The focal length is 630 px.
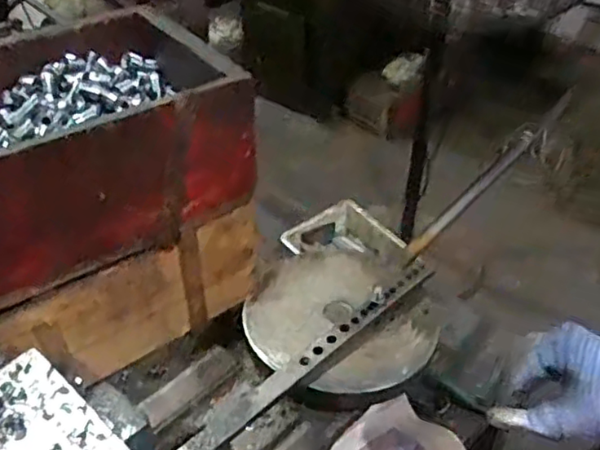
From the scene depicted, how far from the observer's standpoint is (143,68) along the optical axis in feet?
2.44

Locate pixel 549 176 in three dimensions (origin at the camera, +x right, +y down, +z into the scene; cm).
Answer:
(86.7, -16.6, 224.5)

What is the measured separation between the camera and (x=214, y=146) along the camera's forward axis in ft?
2.09

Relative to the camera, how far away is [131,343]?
0.71 metres

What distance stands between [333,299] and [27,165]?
1.030 feet

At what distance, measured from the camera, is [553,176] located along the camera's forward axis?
7.334ft

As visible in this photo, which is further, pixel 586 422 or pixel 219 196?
pixel 219 196

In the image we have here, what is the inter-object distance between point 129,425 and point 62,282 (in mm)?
174

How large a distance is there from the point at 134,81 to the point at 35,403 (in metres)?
0.39

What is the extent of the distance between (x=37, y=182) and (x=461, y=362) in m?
0.53

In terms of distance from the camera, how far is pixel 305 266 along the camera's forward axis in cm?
66.6

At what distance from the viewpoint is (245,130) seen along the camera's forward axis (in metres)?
0.67

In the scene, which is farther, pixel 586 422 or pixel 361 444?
pixel 361 444

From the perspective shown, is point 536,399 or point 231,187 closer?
point 536,399

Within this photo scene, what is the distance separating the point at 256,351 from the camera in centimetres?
57.8

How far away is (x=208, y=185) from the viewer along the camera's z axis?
65.5cm

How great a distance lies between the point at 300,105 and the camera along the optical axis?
2719mm

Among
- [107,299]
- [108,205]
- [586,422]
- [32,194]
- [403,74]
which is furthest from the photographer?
[403,74]

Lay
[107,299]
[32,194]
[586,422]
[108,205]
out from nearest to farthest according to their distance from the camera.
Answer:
[586,422] → [32,194] → [108,205] → [107,299]

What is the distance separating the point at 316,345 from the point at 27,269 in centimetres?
28.3

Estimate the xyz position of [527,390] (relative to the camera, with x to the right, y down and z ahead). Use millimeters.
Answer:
(164, 120, 456)

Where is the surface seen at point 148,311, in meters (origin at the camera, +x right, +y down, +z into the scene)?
(-0.176, 0.100, 0.713)

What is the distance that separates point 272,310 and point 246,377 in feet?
0.23
